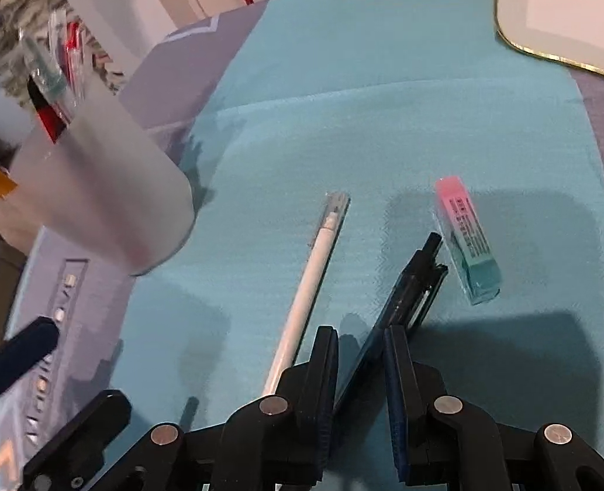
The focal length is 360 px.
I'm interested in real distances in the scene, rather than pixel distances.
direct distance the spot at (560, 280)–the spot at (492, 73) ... 13.0 cm
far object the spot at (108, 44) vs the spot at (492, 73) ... the spot at (108, 44)
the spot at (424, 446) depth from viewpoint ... 6.8 cm
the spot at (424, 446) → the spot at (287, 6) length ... 36.8 cm
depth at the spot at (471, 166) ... 15.2 cm
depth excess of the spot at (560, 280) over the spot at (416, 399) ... 3.6 cm
